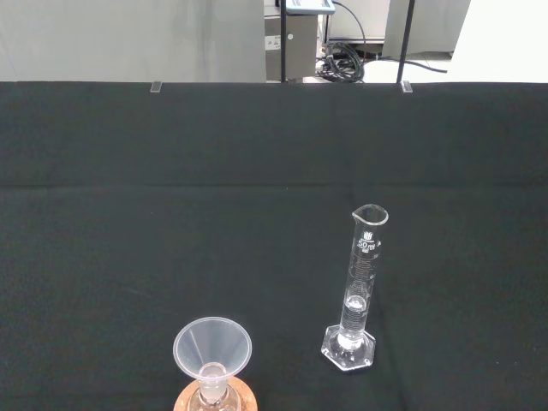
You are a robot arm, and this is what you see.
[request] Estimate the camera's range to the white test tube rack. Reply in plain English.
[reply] The camera can't see the white test tube rack from here.
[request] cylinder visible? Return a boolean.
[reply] true
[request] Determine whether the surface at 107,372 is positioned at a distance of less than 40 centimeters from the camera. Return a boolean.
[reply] false
